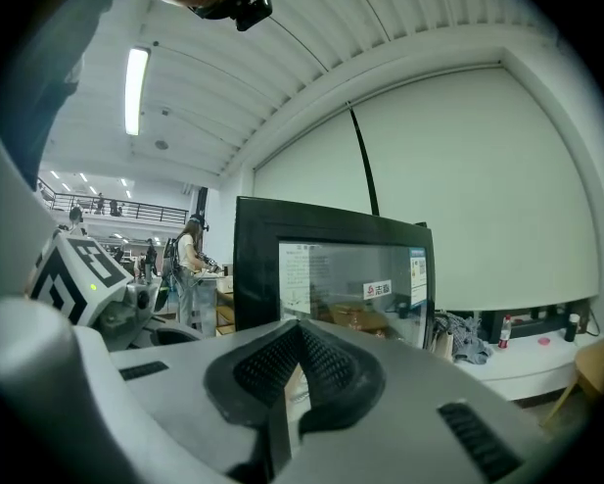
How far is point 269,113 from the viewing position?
5.074ft

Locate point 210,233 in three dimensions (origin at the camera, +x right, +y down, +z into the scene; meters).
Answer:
(-2.001, -0.184, 2.958)

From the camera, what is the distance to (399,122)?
35.24 inches

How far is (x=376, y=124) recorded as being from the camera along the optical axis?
3.393 ft

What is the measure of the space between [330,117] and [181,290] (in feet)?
8.389

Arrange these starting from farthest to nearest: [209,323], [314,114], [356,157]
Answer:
[209,323]
[314,114]
[356,157]

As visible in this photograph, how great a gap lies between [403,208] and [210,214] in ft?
11.823

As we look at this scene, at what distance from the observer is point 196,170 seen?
2357mm

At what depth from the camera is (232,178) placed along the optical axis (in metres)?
2.390

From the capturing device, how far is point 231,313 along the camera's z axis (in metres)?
1.493

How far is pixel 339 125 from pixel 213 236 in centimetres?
289.2

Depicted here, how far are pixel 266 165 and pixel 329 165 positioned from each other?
1.141m

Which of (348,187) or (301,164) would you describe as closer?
(348,187)

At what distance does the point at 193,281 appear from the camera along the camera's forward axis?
1.471 meters

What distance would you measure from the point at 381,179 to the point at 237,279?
1.231 meters

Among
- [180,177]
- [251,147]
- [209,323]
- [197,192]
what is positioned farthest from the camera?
[197,192]

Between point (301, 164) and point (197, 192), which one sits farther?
point (197, 192)

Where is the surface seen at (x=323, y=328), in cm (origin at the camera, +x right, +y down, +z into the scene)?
(1.5, 5.9, 9.2)

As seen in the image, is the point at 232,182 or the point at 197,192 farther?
the point at 197,192

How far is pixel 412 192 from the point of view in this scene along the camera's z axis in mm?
862

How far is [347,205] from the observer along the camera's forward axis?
118.5 centimetres

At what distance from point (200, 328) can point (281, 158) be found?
8.148 ft

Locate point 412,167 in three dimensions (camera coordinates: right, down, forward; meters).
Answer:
(0.798, -0.543, 0.855)
